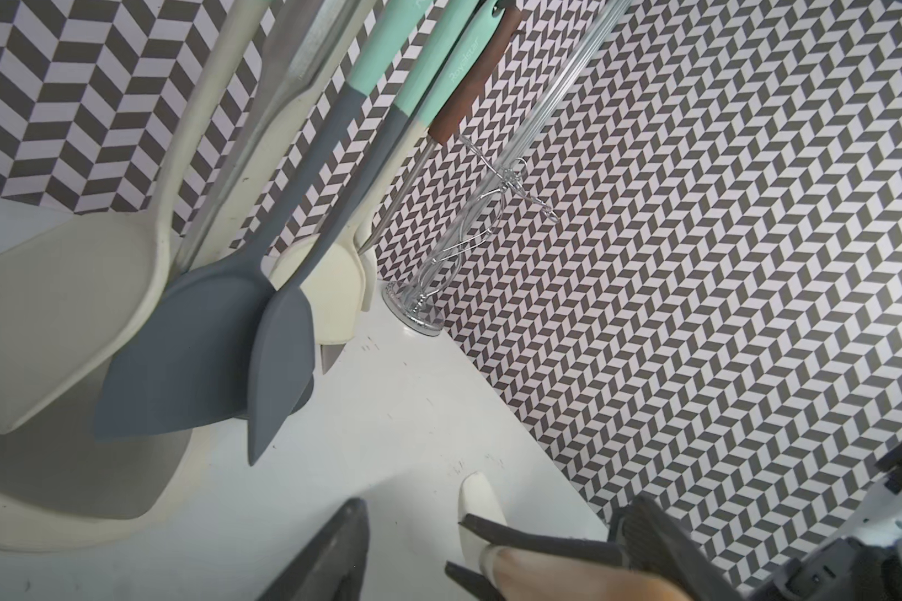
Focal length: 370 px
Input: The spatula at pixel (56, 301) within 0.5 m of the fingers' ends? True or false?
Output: True.
